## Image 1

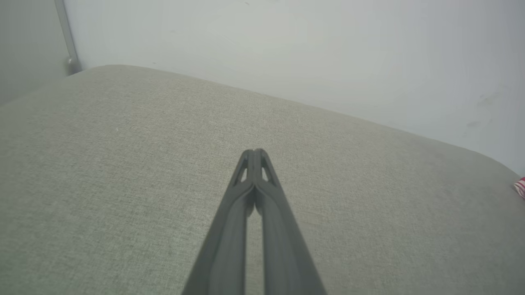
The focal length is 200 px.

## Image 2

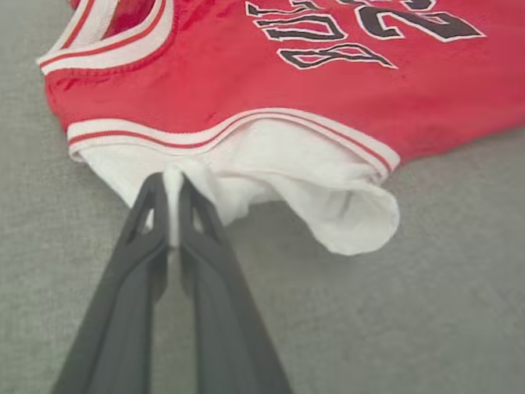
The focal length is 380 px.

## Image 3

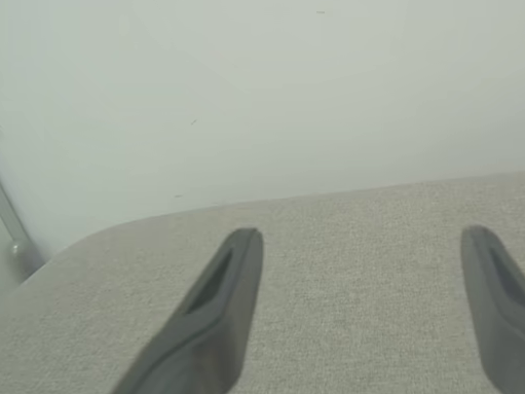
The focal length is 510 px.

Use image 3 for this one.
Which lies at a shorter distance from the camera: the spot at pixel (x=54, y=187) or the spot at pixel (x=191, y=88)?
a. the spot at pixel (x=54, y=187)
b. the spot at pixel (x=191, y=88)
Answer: b
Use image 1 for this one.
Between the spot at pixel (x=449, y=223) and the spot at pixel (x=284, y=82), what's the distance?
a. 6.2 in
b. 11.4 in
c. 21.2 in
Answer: c
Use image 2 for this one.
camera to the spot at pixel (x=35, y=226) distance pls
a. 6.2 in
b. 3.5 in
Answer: a
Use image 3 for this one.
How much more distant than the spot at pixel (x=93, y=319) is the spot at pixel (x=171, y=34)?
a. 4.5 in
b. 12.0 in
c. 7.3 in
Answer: b
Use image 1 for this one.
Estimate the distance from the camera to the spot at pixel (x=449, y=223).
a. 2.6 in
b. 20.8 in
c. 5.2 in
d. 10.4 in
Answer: d
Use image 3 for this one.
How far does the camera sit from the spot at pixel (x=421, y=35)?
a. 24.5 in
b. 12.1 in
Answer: a
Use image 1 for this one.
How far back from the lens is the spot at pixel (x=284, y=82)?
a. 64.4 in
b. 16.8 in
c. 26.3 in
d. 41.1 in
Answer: c
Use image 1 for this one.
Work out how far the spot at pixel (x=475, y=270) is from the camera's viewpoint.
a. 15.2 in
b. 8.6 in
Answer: b
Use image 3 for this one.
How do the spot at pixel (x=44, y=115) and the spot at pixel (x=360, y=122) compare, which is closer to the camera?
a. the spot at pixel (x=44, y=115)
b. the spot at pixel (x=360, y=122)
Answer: b
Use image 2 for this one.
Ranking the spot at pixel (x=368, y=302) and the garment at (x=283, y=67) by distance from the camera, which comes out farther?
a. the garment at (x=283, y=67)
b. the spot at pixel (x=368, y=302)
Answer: a
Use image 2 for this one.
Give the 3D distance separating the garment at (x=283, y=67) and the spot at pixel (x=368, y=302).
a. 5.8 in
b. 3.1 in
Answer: a
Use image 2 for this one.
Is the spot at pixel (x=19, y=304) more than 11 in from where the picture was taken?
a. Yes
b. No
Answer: b
